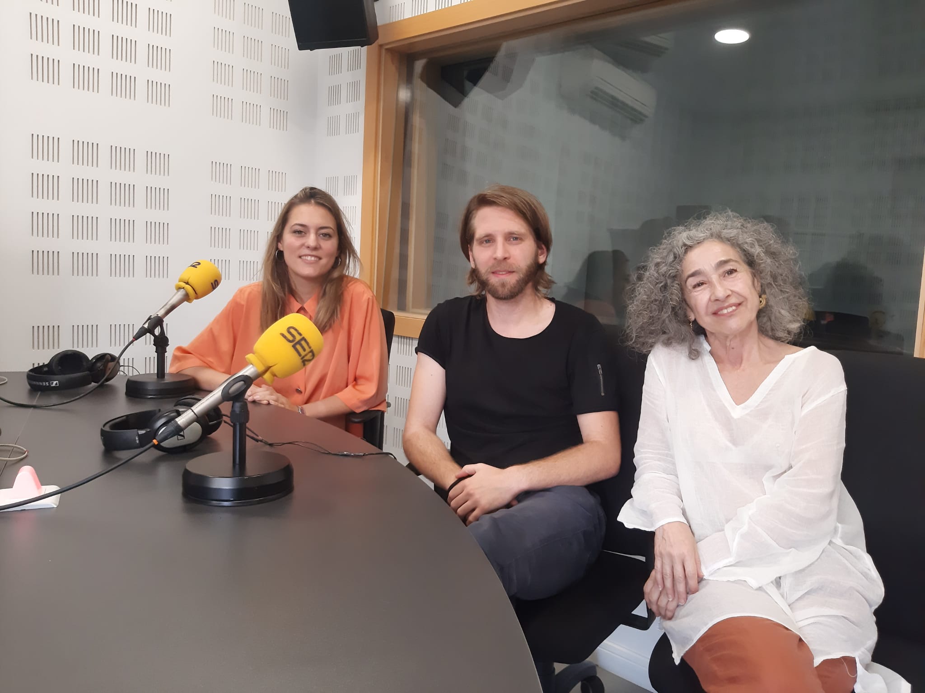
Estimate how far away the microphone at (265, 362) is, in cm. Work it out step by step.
Edge pixels: (159, 442), (311, 321)
Real size across the line of sight ≈ 29.8 cm
Size in pixels = √((311 − 159)² + (442 − 321)²) = 194 px
Focal length ≈ 660 px
Depth = focal length × real size / size in pixels = 660 × 29.8 / 194 = 101.4 cm
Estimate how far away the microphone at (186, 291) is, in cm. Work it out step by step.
Edge pixels: (132, 338), (220, 272)
Real size across the line of sight ≈ 28.0 cm
Size in pixels = √((220 − 132)² + (338 − 272)²) = 110 px
Depth = focal length × real size / size in pixels = 660 × 28.0 / 110 = 168.0 cm
